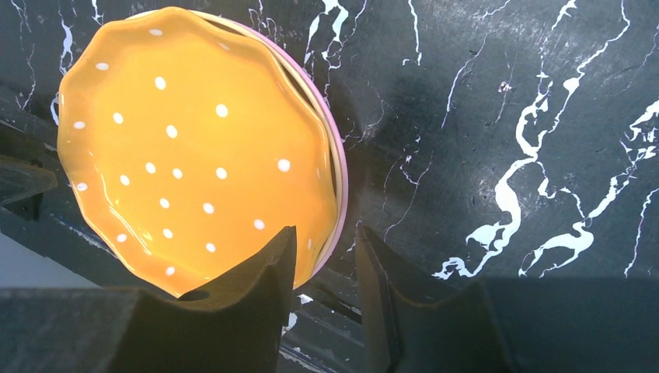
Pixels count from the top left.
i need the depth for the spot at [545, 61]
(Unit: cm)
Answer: 17.5 cm
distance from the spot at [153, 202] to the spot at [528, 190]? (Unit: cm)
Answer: 25.1 cm
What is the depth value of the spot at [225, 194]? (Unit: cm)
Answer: 22.6 cm
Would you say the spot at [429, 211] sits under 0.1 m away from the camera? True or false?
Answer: false
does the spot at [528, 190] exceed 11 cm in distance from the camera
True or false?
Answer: true
